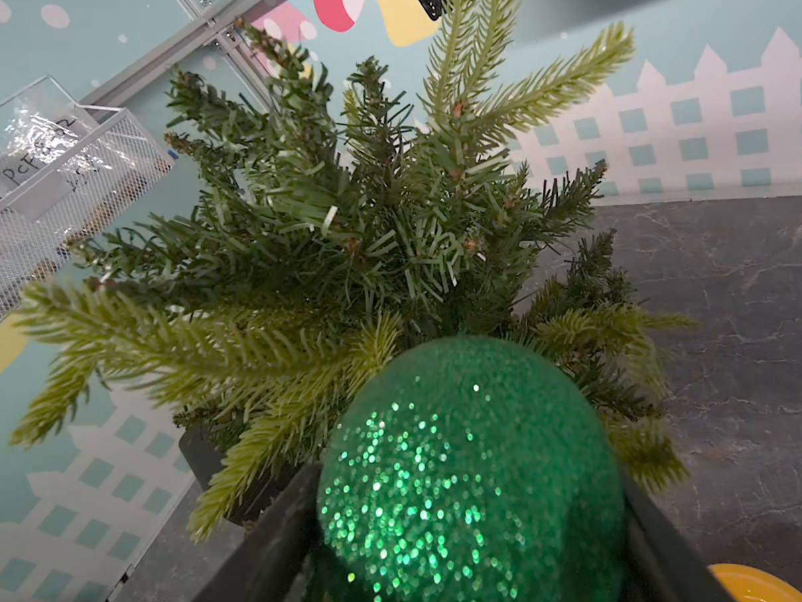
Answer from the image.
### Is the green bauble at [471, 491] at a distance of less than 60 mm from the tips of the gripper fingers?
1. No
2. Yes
2.

